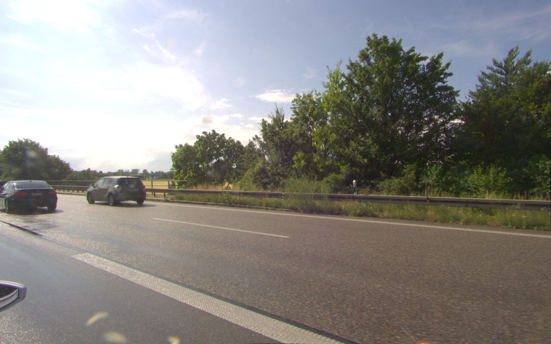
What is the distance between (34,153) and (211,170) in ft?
150

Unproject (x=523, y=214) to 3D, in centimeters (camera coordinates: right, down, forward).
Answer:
(776, 112, 884)

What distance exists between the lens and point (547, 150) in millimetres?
12639

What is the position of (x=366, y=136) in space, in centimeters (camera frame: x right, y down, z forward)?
(528, -230, 1643)

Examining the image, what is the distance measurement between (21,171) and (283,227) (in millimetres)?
67771

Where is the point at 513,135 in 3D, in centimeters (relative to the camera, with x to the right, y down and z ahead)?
(1126, -191, 1336)

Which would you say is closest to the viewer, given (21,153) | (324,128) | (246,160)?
(324,128)

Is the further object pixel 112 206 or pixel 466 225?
pixel 112 206

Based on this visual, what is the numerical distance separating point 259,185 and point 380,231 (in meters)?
13.0

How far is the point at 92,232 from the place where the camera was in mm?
7736

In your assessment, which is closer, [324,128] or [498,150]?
[498,150]

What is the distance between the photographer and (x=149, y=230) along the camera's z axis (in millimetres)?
8103

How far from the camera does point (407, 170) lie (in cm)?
1329

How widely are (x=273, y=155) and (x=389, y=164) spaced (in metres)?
8.97

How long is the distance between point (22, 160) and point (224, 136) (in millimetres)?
47108

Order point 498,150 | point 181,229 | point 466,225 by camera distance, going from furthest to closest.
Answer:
point 498,150 > point 466,225 > point 181,229

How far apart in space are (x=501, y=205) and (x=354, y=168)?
6850 mm

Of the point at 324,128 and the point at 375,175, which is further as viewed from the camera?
the point at 324,128

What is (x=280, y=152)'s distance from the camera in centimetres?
1917

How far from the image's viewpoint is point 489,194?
36.5 ft

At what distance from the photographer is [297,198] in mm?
12558

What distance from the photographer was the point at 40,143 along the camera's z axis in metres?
55.7

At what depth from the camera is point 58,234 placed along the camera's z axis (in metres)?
7.63
